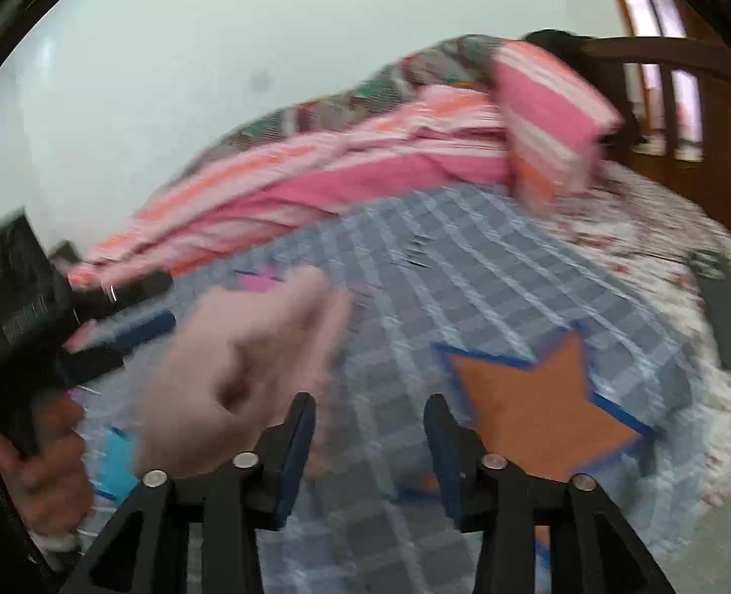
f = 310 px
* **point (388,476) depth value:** 7.0 in
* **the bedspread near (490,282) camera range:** 11.6 in
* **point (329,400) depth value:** 9.0 in
